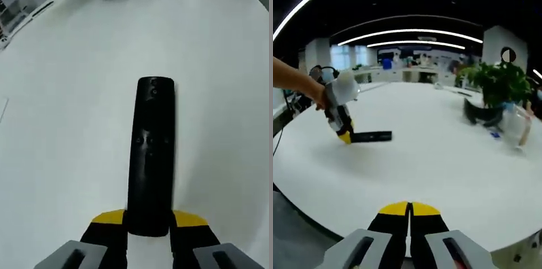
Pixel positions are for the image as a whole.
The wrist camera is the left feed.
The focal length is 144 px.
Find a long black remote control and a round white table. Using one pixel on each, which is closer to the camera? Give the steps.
Long black remote control: at (150, 155), depth ≈ 11.3 cm
Round white table: at (62, 99), depth ≈ 15.4 cm
Compare the depths: 11.3 < 15.4
Closer to the camera: long black remote control
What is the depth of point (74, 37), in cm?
18.3
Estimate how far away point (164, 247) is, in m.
0.115
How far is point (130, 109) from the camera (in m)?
0.146
